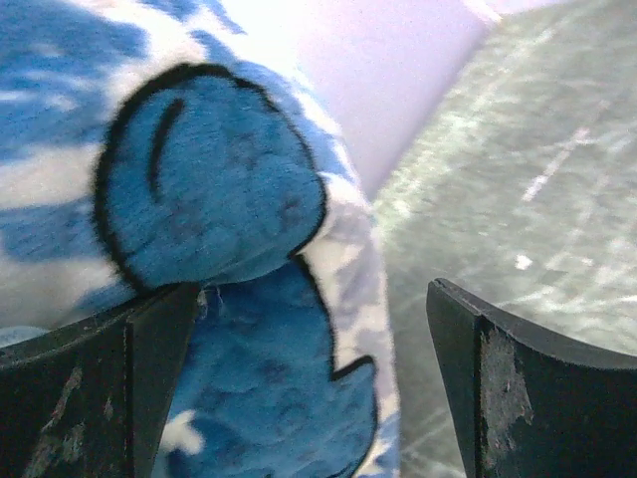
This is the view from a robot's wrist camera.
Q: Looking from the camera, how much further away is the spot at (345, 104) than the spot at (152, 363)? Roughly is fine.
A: 50 cm
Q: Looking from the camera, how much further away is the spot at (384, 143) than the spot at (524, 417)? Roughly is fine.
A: 56 cm
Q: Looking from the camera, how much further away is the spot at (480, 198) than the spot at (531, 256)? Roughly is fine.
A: 9 cm
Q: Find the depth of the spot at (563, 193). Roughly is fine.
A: 33 cm
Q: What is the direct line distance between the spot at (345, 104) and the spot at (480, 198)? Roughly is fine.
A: 28 cm
